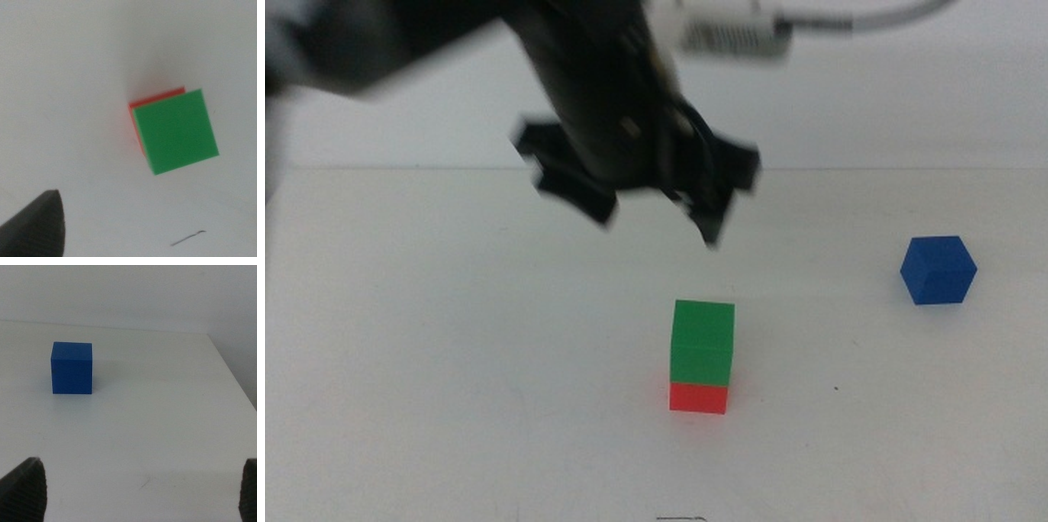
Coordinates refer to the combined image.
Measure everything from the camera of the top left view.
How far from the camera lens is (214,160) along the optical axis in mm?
323

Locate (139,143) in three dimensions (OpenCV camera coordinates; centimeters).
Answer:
(1.1, 1.5, 32.2)

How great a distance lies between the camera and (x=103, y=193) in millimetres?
323

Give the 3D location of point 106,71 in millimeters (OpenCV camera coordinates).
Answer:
(-21, -57, 321)

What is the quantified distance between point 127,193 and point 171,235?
0.201 ft

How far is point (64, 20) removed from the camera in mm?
318

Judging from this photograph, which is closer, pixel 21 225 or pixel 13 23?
pixel 21 225

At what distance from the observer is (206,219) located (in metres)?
0.324

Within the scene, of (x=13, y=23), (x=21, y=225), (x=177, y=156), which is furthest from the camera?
(x=13, y=23)

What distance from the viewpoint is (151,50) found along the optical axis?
32.2 centimetres

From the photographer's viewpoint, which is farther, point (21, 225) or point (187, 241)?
point (187, 241)

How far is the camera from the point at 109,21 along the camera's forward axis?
12.57 inches

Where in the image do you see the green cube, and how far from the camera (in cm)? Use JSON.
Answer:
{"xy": [176, 131], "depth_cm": 22.3}

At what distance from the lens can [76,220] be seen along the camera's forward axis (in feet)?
1.059

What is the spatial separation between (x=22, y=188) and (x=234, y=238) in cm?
21.7

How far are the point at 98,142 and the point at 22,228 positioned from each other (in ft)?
0.759

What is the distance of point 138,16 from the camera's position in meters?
0.320

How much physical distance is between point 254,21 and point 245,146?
0.128 metres

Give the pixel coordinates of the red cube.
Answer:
(139, 105)
